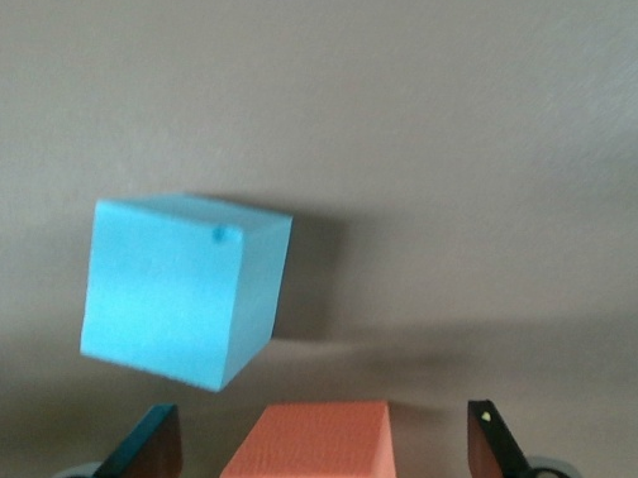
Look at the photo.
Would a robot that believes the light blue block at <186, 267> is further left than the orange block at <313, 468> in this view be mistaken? No
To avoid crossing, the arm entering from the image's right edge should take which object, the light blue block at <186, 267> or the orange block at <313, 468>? The orange block
